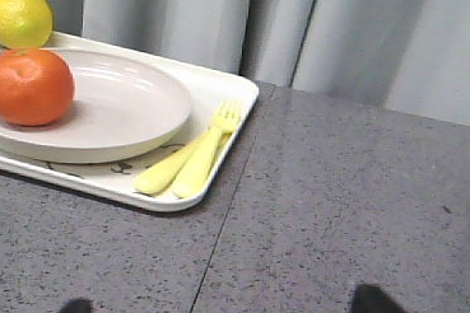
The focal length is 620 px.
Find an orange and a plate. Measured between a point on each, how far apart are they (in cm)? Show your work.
Orange: at (27, 80), depth ≈ 49.5 cm
Plate: at (129, 108), depth ≈ 58.6 cm
Offset across the image ≈ 6.7 cm
Depth offset = 58.6 − 49.5 = 9.1 cm
Straight-line distance = √(offset across the image² + depth offset²) = √(6.7² + 9.1²) = 11.3 cm
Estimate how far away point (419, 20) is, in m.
0.634
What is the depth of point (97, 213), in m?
0.438
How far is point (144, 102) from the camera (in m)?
0.606
